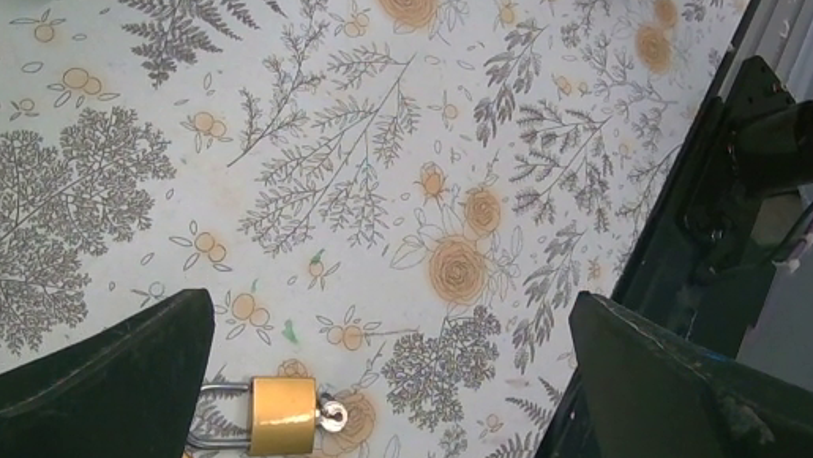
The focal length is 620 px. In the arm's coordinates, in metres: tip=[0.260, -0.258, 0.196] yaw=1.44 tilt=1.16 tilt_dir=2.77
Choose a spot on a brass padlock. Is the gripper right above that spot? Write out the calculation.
Brass padlock: pixel (286, 414)
Spot straight below the gripper: (225, 338)
Error right in the image ≈ 0.028 m
Error up in the image ≈ -0.036 m
Image right, in the arm's axes = (cos(yaw), sin(yaw)) = (cos(1.44), sin(1.44)) = (0.130, 0.991)
Image up, in the arm's axes = (-sin(yaw), cos(yaw)) = (-0.991, 0.130)
Move = error right · image right + error up · image up = 0.028 · (0.130, 0.991) + (-0.036) · (-0.991, 0.130) = (0.039, 0.023) m
New position = tip + move = (0.260, -0.258) + (0.039, 0.023) = (0.299, -0.235) m
Distance to move = √(0.039² + 0.023²) = 0.045 m
Lined up (within 0.02 m)? 0.045 ≥ 0.02, so no
